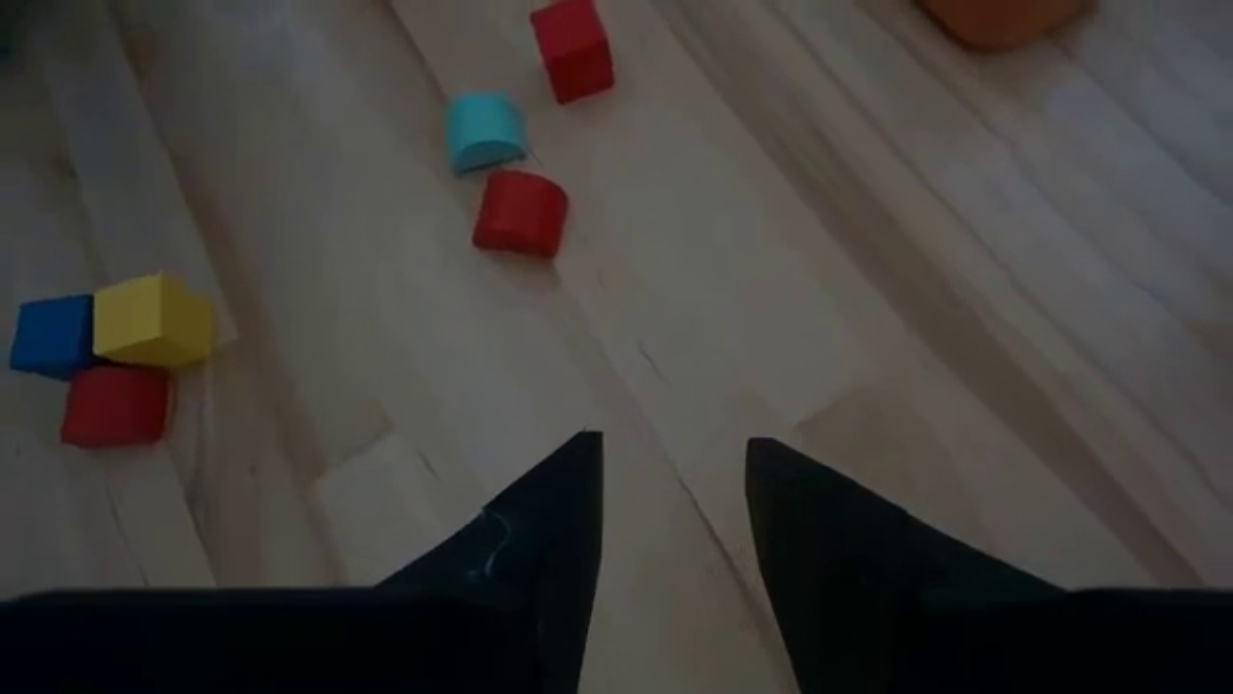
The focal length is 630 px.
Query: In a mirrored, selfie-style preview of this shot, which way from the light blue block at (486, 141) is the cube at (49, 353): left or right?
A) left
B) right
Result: B
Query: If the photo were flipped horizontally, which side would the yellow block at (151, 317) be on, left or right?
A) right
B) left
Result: A
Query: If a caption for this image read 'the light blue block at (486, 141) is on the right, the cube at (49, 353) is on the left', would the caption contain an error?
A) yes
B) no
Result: B
